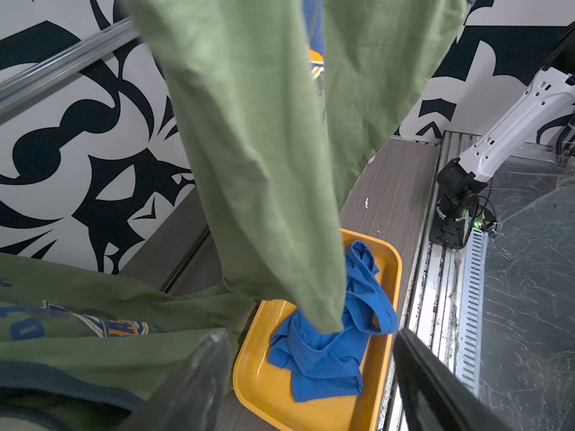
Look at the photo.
- the surface at column 22, row 27 depth value (centimeters): 46
- depth margin the surface at column 494, row 297 over the surface at column 411, row 354 (centimeters): 40
- the surface at column 569, row 245 distance to camera (centimeters): 49
- the surface at column 411, row 354–the surface at column 470, row 336 distance (centimeters): 52
- the surface at column 394, row 295 depth (from camera) (centimeters): 45
- depth reading for the surface at column 35, row 130 (centimeters): 51
- the surface at column 470, row 336 camera distance (centimeters): 45
